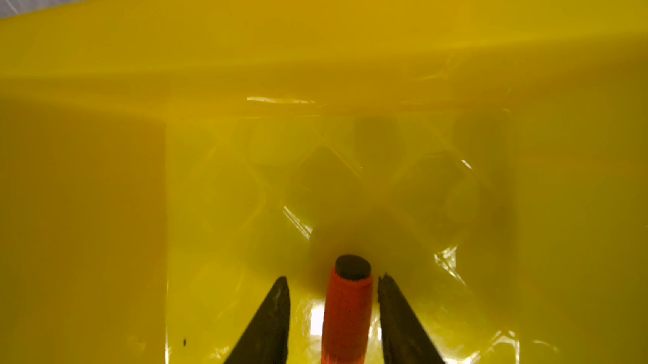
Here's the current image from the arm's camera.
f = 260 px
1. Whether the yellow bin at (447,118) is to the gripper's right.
yes
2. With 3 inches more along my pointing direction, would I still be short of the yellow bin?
no
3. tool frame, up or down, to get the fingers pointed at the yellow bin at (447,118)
up
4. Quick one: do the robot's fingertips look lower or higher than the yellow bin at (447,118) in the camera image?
lower
